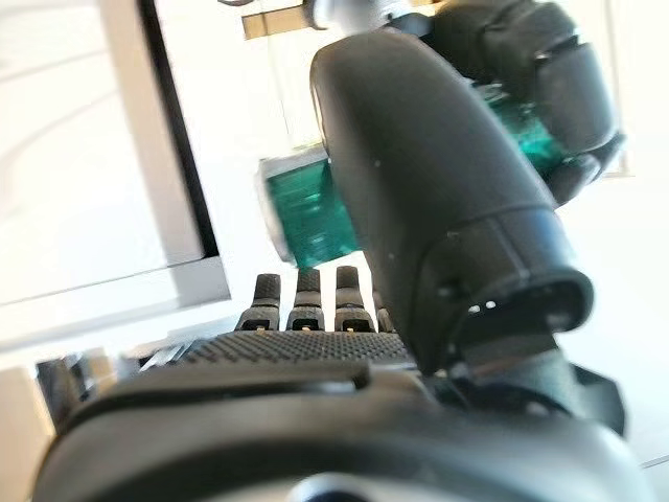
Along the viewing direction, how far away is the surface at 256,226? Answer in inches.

13.6

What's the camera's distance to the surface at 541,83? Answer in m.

0.118

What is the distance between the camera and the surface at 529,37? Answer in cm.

12.1

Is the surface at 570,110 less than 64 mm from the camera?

No.

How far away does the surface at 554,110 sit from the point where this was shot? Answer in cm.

12.0

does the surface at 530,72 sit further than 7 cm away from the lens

Yes.

